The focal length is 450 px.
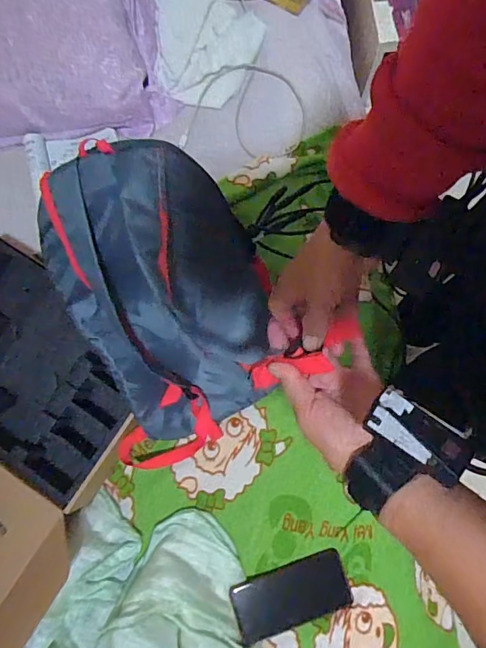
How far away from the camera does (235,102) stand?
2.557ft

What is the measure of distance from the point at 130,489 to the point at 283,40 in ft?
2.596

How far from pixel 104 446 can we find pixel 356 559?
1.288 ft

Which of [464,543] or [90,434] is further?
[90,434]

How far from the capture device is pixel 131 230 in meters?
0.419

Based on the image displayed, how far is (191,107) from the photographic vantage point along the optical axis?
78.0cm

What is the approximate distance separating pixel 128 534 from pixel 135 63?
28.79 inches

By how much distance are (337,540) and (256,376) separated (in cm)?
37.6

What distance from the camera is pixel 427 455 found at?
0.300 metres

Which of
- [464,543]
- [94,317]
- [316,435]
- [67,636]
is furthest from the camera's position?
[67,636]

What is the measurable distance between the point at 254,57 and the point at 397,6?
0.302m

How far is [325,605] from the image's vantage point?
2.065 ft

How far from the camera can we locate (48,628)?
60.0 centimetres

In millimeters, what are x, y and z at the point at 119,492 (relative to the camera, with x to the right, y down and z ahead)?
(-184, 252, 673)

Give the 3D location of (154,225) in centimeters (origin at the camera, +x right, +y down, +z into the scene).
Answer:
(-8.4, -9.4, 42.8)

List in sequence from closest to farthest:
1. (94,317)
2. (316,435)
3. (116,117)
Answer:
(316,435) < (94,317) < (116,117)

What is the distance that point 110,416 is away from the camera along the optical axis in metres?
0.638

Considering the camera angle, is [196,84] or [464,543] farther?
[196,84]

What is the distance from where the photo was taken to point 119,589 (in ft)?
2.018

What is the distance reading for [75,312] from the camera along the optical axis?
1.770ft

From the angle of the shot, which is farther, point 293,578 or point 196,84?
point 196,84

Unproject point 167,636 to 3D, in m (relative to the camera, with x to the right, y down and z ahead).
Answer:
(-0.097, 0.403, 0.581)

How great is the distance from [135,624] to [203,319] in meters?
0.392
